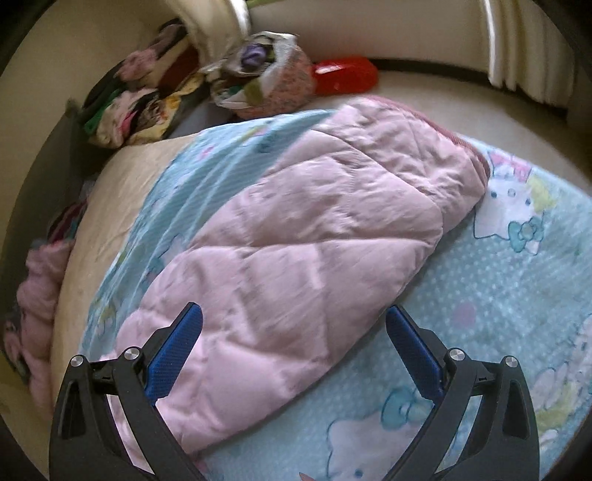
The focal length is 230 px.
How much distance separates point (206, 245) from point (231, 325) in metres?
0.07

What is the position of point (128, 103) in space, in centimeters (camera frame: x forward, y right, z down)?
(84.2, -93.4, -78.6)

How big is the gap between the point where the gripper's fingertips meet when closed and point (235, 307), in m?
0.04

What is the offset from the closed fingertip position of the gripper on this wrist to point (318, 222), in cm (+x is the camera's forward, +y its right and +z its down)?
(0.4, 1.3, -4.9)

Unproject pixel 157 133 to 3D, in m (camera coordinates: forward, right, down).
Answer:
(0.975, -0.750, -0.602)

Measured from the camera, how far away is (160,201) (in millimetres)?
303

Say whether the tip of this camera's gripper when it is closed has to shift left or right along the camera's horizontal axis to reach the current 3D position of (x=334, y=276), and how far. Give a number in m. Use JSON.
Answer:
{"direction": "right", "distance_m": 0.020}

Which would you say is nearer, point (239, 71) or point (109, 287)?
point (109, 287)

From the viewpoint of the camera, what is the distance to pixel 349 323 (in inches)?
4.31

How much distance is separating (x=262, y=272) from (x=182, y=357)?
0.236 ft

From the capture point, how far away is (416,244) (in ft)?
0.35

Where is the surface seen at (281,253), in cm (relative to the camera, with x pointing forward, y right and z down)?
(13.9, -0.8, 0.6)

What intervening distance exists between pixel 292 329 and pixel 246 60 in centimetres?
123.7

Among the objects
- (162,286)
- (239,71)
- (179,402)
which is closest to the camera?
(179,402)

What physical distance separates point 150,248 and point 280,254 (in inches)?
8.32

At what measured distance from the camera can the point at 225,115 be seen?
116.5 centimetres

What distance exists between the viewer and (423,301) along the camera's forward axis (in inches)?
4.61

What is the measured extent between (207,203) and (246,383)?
180mm

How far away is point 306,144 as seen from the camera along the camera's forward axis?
160mm

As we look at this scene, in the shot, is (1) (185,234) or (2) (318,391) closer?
(2) (318,391)

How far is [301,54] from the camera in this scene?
0.86 metres

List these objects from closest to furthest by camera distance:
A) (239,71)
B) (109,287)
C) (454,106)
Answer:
1. (109,287)
2. (454,106)
3. (239,71)

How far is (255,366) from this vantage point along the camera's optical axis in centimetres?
11.6

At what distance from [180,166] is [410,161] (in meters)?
0.33

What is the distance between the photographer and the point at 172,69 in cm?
90.1

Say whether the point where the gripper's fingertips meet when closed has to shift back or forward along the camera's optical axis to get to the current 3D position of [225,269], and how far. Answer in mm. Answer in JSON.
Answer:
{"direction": "forward", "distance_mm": 28}

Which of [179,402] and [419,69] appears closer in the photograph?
[179,402]
